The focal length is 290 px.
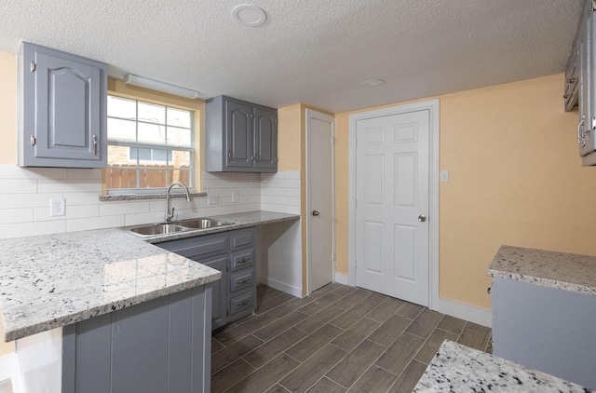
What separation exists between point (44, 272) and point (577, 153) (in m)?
3.40

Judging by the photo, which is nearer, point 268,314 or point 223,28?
point 223,28

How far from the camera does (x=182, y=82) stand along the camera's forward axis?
2.48 meters

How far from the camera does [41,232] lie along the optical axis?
2041mm

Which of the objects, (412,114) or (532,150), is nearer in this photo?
(532,150)

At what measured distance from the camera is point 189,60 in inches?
80.5

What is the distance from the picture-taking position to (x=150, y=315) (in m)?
1.10

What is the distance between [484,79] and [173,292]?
107 inches

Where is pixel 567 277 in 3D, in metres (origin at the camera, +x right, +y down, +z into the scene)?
(1.23, 0.37, 1.32)

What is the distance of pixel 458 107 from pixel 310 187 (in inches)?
65.1

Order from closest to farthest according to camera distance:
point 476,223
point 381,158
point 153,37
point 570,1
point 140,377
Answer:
point 140,377
point 570,1
point 153,37
point 476,223
point 381,158

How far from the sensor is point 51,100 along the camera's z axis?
6.02 ft

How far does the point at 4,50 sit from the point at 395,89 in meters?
2.90

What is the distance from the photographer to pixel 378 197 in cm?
327

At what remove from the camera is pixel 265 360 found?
2.09 metres

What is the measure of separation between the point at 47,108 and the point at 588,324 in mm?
3081

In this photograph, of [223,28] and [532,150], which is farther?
[532,150]

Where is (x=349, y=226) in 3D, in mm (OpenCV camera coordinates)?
(628, 368, 3520)

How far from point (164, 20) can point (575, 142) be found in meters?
2.94

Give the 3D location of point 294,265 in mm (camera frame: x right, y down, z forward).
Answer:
(-37, 784, 3273)

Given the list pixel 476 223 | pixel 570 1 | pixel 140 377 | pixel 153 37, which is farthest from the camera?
pixel 476 223

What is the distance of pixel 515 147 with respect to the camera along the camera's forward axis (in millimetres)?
2449

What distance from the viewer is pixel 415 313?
2830 millimetres
